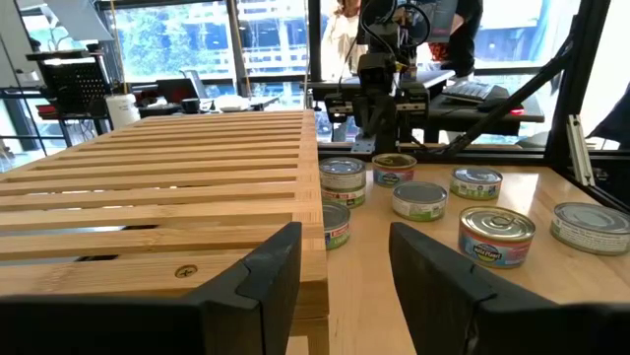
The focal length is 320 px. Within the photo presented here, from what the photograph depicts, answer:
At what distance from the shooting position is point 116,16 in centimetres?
335.7

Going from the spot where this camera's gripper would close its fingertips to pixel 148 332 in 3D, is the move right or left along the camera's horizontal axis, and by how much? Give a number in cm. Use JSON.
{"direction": "left", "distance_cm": 2.9}

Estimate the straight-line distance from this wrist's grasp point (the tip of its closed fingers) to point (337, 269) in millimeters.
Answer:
282

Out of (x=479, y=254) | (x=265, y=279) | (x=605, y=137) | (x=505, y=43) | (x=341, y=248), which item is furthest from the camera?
(x=505, y=43)

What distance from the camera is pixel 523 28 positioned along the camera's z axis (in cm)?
310.2

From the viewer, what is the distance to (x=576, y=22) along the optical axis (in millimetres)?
570

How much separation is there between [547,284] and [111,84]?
8.074ft

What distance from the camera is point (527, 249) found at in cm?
36.0

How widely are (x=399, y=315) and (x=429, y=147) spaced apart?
0.56 m

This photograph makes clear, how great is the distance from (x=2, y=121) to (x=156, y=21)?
2.04 metres

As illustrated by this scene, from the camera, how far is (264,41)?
3.33 m

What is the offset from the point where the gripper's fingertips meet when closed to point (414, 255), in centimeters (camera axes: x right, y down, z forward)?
(1.6, 0.1, -2.5)

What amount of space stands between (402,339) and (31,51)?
4.39 metres

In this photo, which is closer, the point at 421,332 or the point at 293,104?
the point at 421,332

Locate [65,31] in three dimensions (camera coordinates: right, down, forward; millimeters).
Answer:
(-2609, -1545, 3261)

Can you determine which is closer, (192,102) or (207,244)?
(207,244)

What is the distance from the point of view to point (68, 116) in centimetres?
217.4

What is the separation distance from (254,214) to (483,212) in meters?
0.34

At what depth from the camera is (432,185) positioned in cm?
51.6

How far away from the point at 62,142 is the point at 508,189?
14.304 feet

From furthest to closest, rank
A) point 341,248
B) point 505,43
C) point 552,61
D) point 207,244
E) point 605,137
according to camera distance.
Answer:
point 505,43 > point 605,137 > point 552,61 > point 341,248 > point 207,244

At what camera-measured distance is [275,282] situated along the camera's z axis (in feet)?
0.21

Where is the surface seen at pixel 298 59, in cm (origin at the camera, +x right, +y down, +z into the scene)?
(-20.1, -127.1, 334.5)

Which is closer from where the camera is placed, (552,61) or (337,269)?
(337,269)

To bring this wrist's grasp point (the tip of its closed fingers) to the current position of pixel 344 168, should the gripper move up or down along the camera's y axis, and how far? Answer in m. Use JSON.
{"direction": "up", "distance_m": 0.040}

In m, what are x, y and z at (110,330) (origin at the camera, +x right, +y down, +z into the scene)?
(-0.023, 0.017, 0.035)

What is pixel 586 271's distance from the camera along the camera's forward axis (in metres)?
0.35
